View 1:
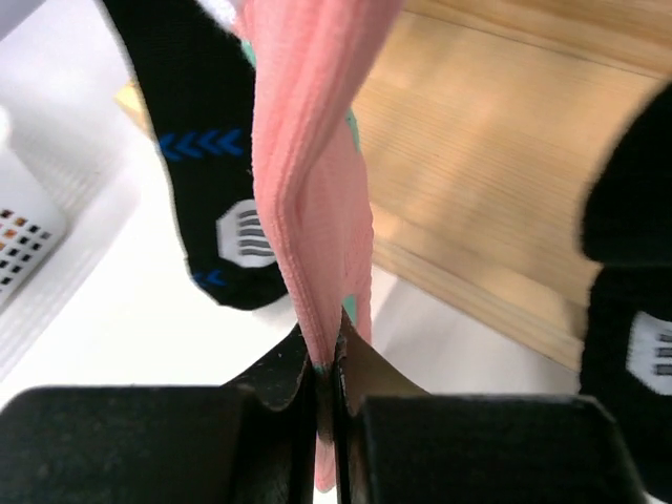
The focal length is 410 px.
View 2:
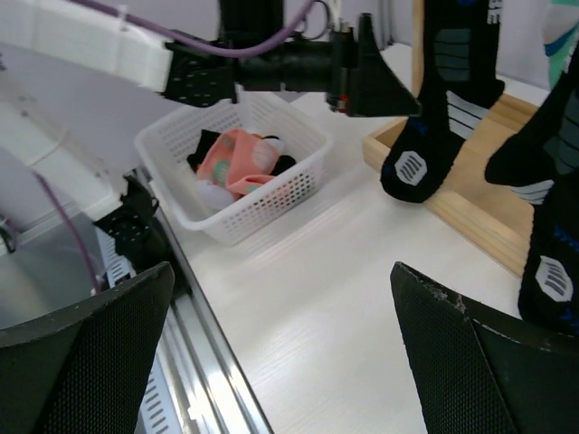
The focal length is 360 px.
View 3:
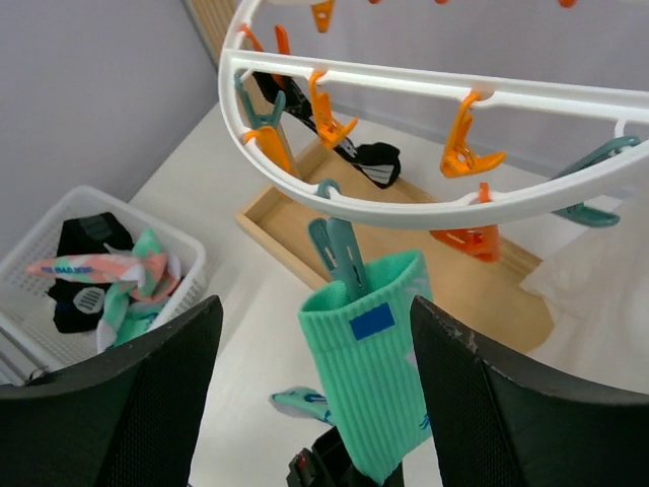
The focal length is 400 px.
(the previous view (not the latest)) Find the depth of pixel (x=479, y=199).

Roughly 51.5 centimeters

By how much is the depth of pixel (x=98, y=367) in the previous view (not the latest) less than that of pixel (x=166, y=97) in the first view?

6.1 centimeters

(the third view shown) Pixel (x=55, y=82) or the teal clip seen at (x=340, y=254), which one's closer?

The teal clip seen at (x=340, y=254)

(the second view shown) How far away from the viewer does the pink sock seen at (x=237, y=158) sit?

Roughly 59.5 centimeters

